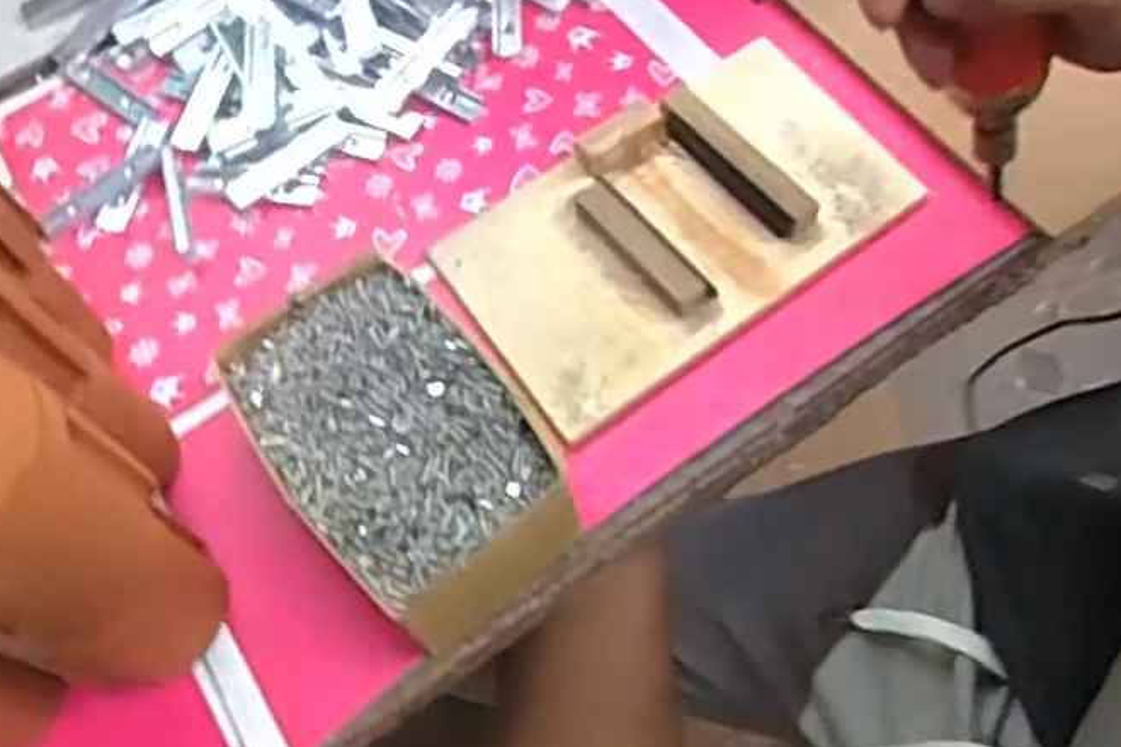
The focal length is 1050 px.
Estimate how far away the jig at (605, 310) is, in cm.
59.7
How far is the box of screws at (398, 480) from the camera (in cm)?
52.5
